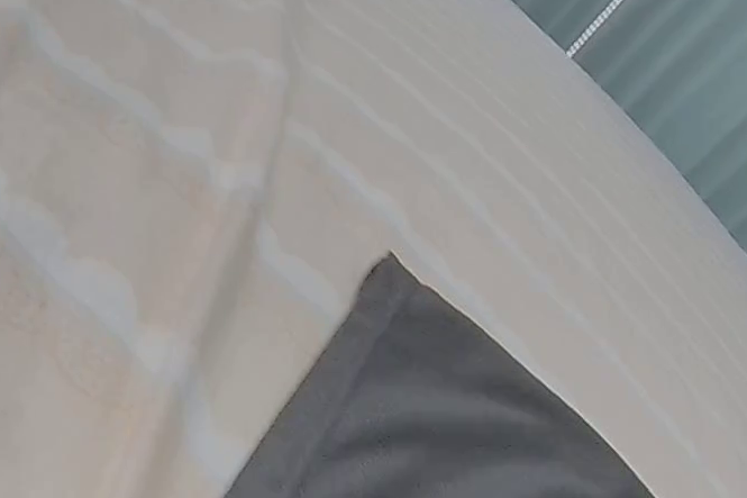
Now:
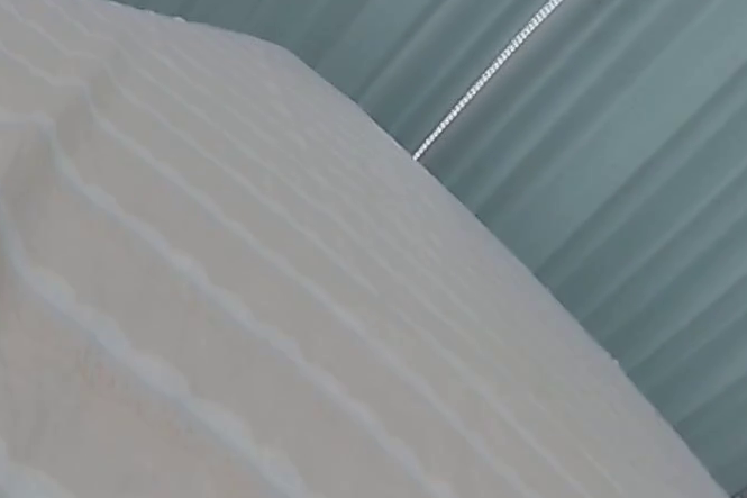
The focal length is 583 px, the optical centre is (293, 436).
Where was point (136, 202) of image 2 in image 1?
[360, 38]
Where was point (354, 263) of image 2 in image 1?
[516, 111]
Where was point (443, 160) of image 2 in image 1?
[595, 62]
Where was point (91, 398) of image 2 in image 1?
[356, 131]
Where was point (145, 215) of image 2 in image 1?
[367, 47]
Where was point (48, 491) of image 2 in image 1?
[341, 164]
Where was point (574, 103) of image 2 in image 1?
[726, 13]
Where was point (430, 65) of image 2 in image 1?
out of view
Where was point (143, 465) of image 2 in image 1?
[390, 170]
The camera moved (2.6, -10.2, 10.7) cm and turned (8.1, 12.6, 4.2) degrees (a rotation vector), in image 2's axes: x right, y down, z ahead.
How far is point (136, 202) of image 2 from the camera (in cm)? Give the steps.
Match in image 1: (360, 38)
Lens distortion: too large to triangulate
Estimated depth: about 28.1 cm
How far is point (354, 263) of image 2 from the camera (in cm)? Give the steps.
Match in image 1: (516, 111)
Lens distortion: too large to triangulate
Estimated depth: about 42.2 cm
